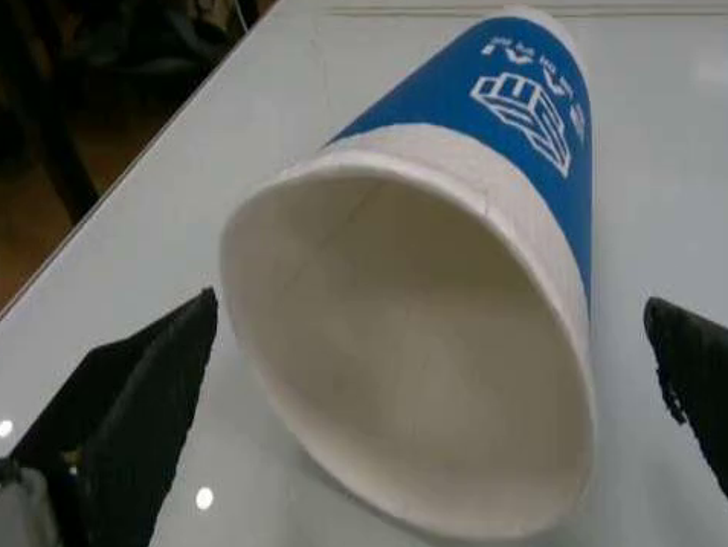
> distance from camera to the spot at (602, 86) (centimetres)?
Roughly 25 cm from the viewpoint.
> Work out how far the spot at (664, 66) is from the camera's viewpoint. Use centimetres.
25 cm, roughly.
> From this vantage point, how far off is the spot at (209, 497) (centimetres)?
The camera is 15 cm from the spot at (209, 497).
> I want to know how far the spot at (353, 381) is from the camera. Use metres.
Looks like 0.14 m.
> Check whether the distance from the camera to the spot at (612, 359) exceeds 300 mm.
No
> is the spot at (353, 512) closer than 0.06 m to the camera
No
